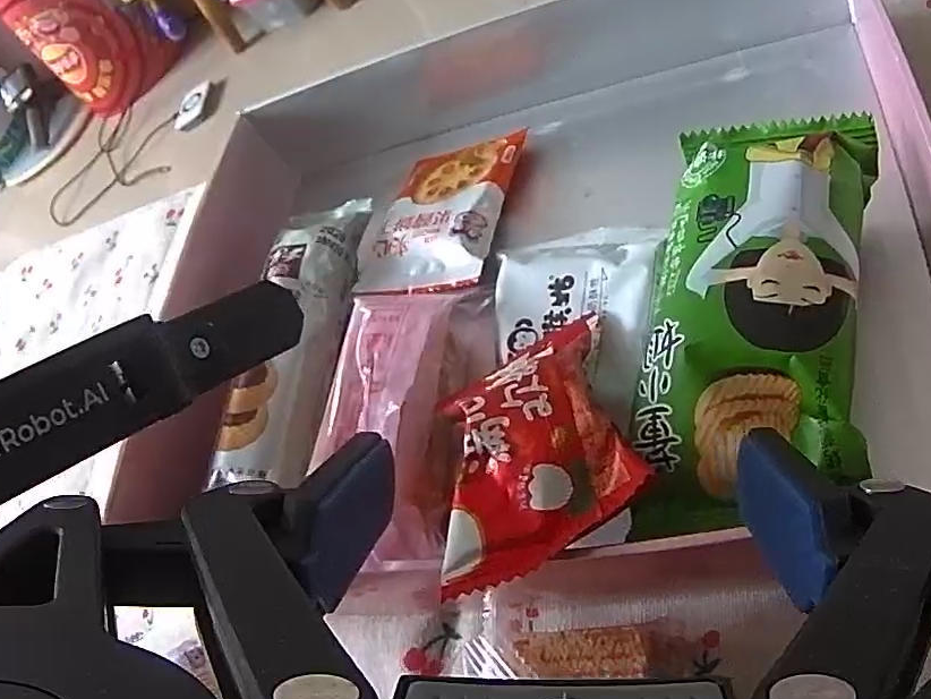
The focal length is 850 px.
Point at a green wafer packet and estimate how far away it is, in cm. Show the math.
Location: (756, 288)
Opposite edges: (651, 324), (856, 328)
Apparent size = sqrt((856 - 651)^2 + (328 - 324)^2) = 205 px
Physical size ≈ 4.7 cm
Depth = focal length * physical size / apparent size = 850 * 4.7 / 205 = 19.5 cm
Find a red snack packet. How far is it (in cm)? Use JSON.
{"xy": [548, 467], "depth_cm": 17.8}
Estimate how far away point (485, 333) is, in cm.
25.1
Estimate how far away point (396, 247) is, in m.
0.28
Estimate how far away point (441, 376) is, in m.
0.24
